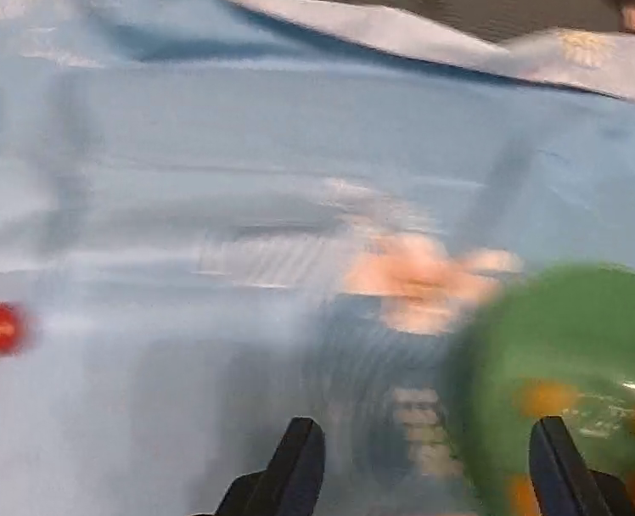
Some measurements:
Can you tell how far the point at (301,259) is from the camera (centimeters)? 29.2 cm
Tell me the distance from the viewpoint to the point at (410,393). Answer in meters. 0.238 m
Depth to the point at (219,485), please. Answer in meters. 0.225 m
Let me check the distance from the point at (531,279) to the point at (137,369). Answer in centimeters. 20.4 cm
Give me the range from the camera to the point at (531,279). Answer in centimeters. 23.5 cm
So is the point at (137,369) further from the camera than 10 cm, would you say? yes
